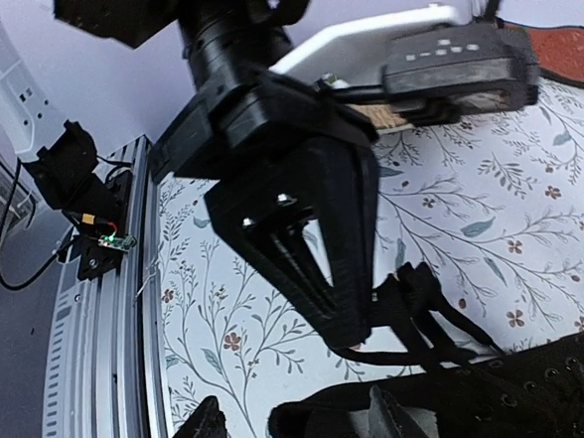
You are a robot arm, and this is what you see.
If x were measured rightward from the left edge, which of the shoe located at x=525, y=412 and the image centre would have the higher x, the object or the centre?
the object
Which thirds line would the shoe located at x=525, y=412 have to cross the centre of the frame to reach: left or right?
left
